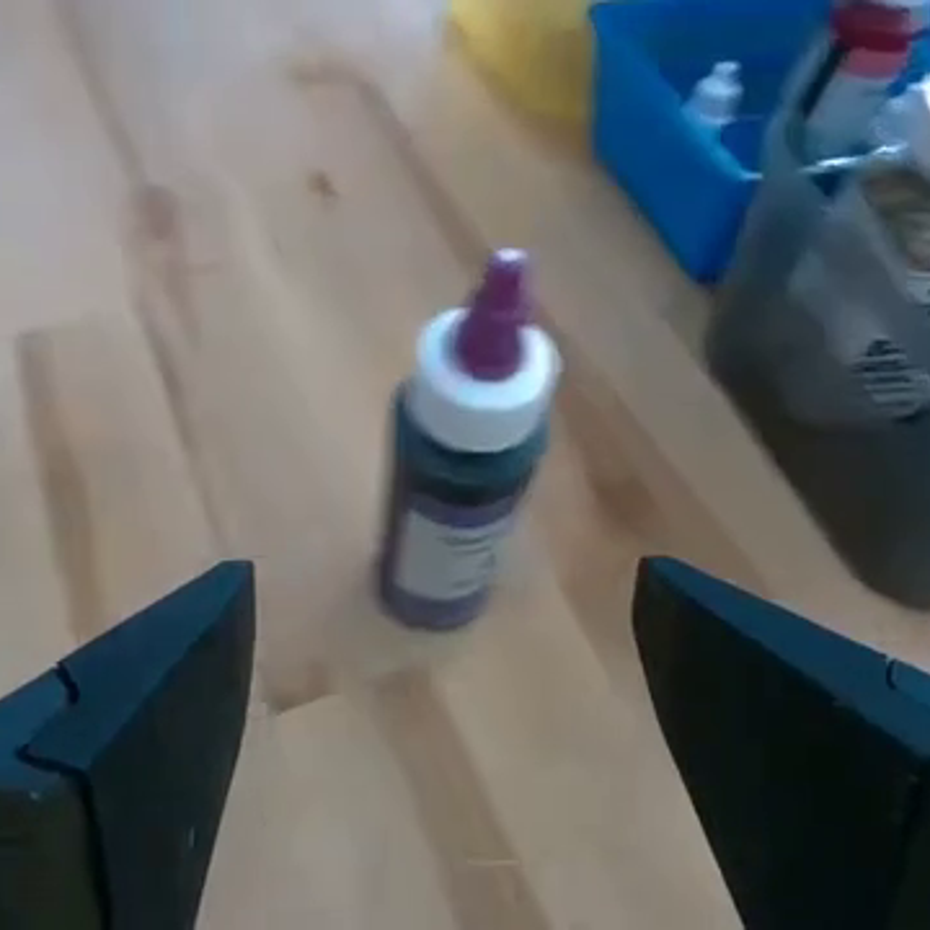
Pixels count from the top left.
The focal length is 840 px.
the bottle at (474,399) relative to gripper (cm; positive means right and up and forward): (+1, +1, +6)
